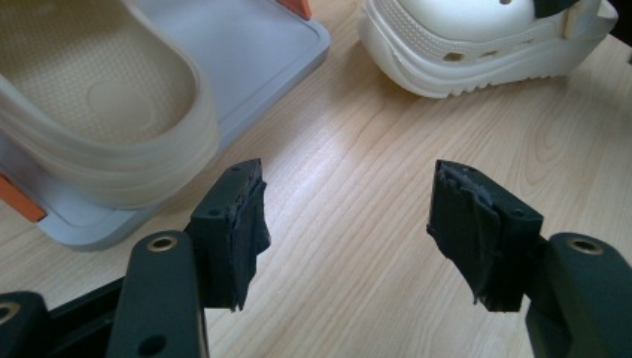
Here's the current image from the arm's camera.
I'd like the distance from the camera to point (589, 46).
The camera is 28.7 cm from point (589, 46).
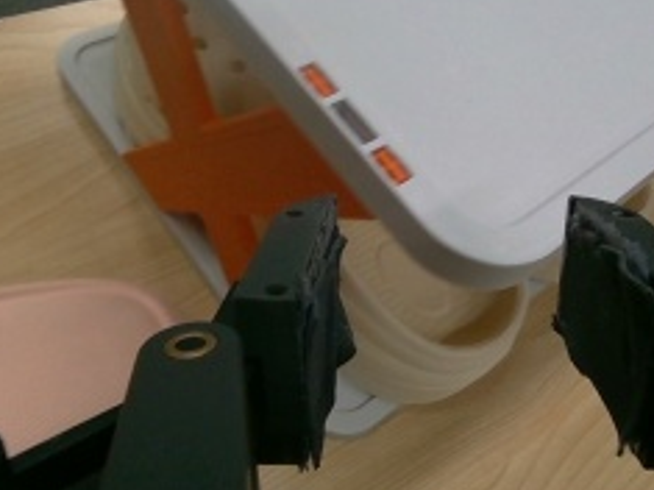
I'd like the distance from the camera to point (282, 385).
The camera is 7.9 cm from point (282, 385).
